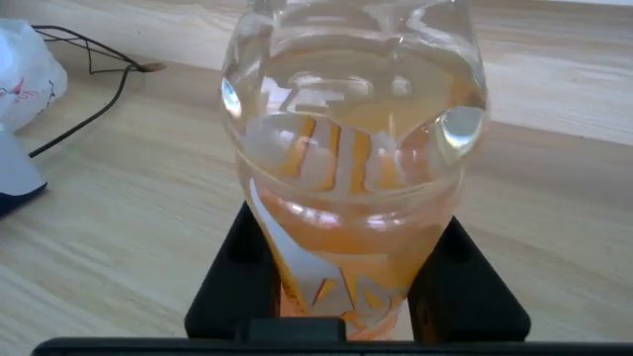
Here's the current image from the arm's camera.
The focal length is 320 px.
z offset pixel <204, 82> from pixel <118, 145>	5.8 in
pixel <118, 145> to pixel <559, 49> dist	19.7 in
pixel <91, 238> z distance from camera	10.3 in
